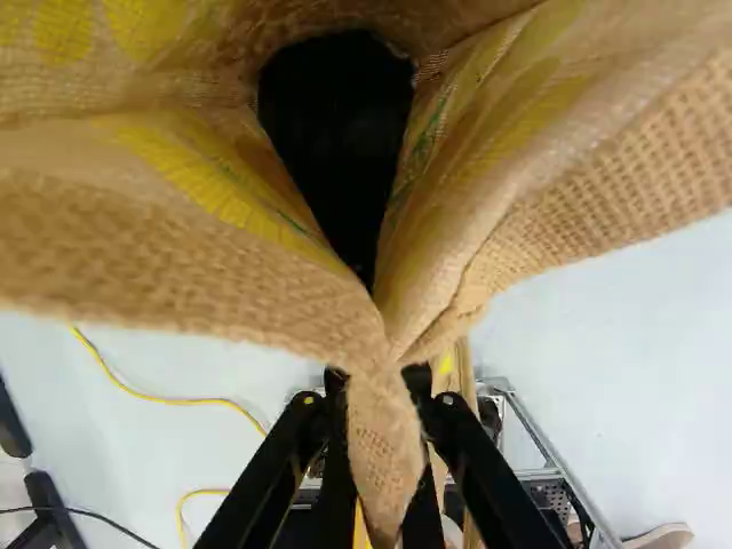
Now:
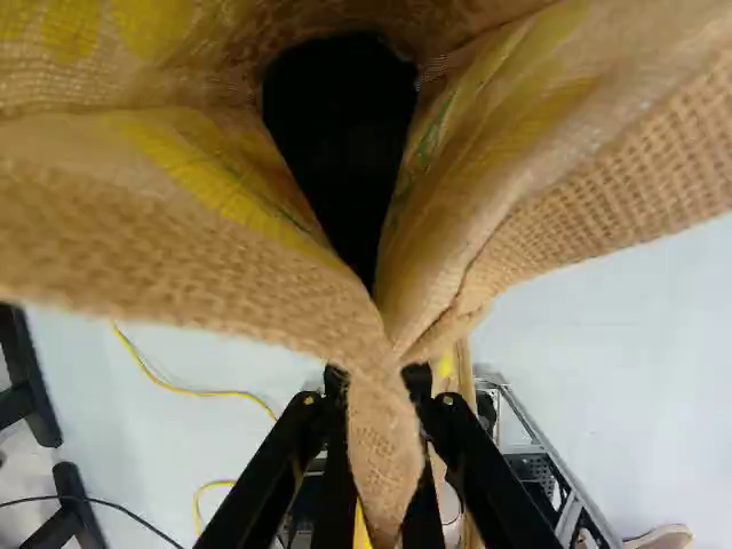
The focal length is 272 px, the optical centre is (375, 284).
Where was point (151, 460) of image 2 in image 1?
[128, 470]
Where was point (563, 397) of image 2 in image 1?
[569, 399]
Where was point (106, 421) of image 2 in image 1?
[77, 430]
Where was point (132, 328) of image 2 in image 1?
[95, 332]
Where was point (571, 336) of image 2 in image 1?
[581, 336]
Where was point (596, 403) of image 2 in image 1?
[604, 405]
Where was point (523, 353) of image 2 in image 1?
[529, 355]
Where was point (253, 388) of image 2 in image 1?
[234, 395]
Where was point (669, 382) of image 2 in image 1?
[680, 382]
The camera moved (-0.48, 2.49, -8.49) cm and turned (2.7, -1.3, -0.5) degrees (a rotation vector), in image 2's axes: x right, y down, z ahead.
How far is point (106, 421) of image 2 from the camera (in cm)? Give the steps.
In image 1: (77, 430)
Lens distortion: too large to triangulate
Depth ≈ 91.5 cm
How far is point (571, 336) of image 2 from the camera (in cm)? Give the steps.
In image 1: (581, 336)
Lens distortion: small
Without the rotation = (581, 336) rotated by (-2.7, 1.3, 0.5) degrees = (593, 352)
Disparity in x = 593 - 571 = 22 px
Pixels from centre = 593 - 375 = 218 px
Depth = (focal length × move right - pixels from centre × move ahead) / disparity = (272 × (-0.48) - 218 × (-8.49)) / 22 = (-130.56 - (-1850.82)) / 22 = 1720.26 / 22 = 78.2 cm
